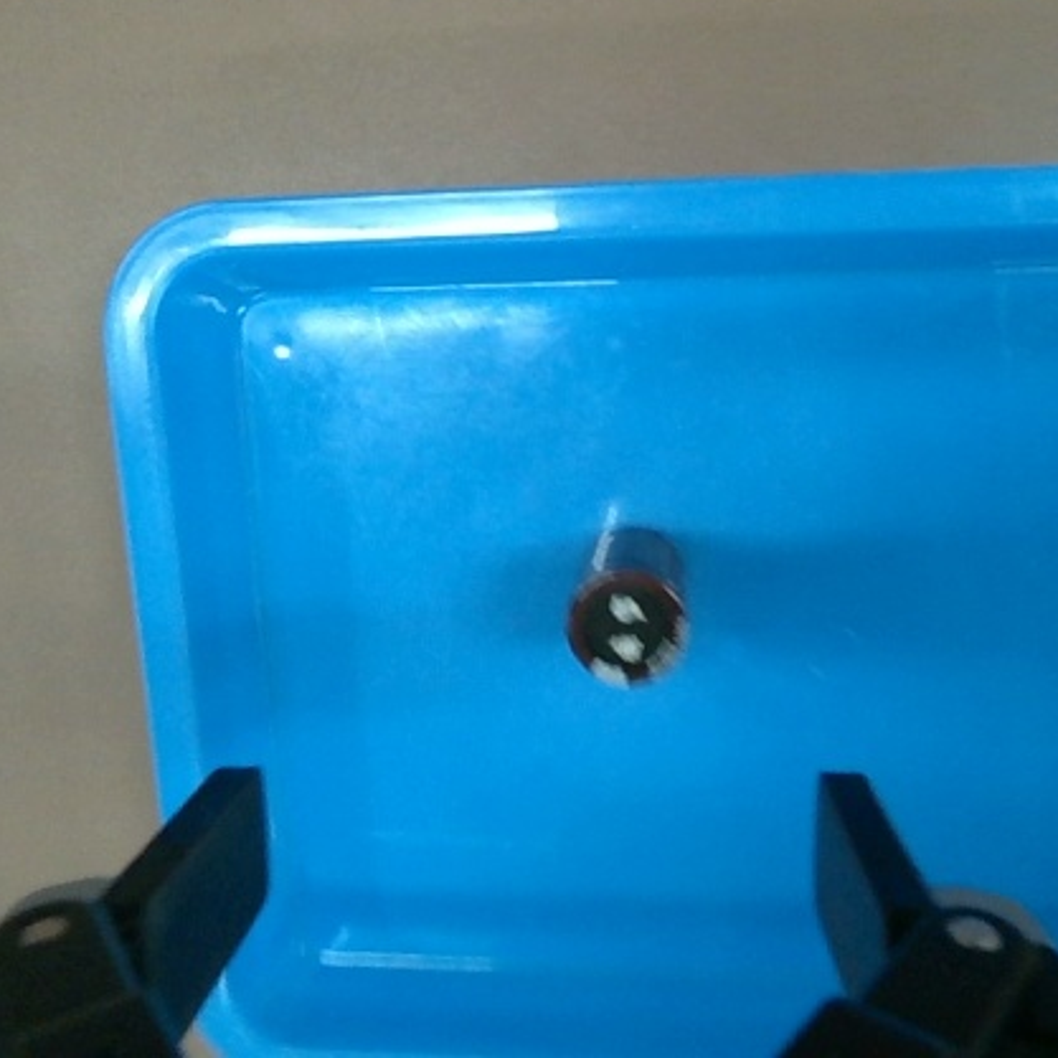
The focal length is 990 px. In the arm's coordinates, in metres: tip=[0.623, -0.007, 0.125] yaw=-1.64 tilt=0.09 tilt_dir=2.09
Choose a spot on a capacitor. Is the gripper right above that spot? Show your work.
Capacitor: pixel (627, 617)
Spot straight below the gripper: (585, 661)
Offset right in the picture ~ 0.011 m
Offset up in the picture ~ 0.011 m
Picture right, in the arm's axes = (cos(yaw), sin(yaw)) = (cos(-1.64), sin(-1.64)) = (-0.069, -0.998)
Picture up, in the arm's axes = (-sin(yaw), cos(yaw)) = (0.998, -0.069)
Move = offset right * picture right + offset up * picture up = 0.011 * (-0.069, -0.998) + 0.011 * (0.998, -0.069) = (0.010, -0.012) m
Goal = tip + move = (0.623, -0.007) + (0.010, -0.012) = (0.633, -0.019) m
Distance to move = sqrt(0.010**2 + (-0.012)**2) = 0.016 m
Lined up (within 0.02 m)? 0.016 < 0.02, so yes
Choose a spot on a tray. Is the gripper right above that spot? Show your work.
Tray: pixel (150, 475)
Spot straight below the gripper: (585, 661)
Offset right in the picture ~ -0.118 m
Offset up in the picture ~ 0.046 m
Picture right, in the arm's axes = (cos(yaw), sin(yaw)) = (cos(-1.64), sin(-1.64)) = (-0.069, -0.998)
Picture up, in the arm's axes = (-sin(yaw), cos(yaw)) = (0.998, -0.069)
Move = offset right * picture right + offset up * picture up = -0.118 * (-0.069, -0.998) + 0.046 * (0.998, -0.069) = (0.054, 0.115) m
Goal = tip + move = (0.623, -0.007) + (0.054, 0.115) = (0.677, 0.108) m
Distance to move = sqrt(0.054**2 + 0.115**2) = 0.127 m
Lined up (within 0.02 m)? 0.127 >= 0.02, so no
